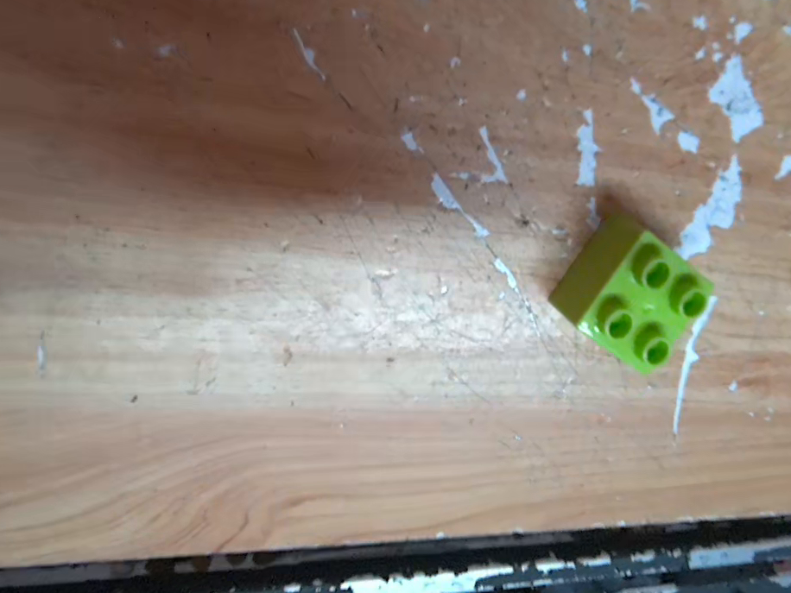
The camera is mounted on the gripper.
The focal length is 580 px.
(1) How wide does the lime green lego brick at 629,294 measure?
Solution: 37 millimetres
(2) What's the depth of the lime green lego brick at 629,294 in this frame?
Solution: 162 millimetres
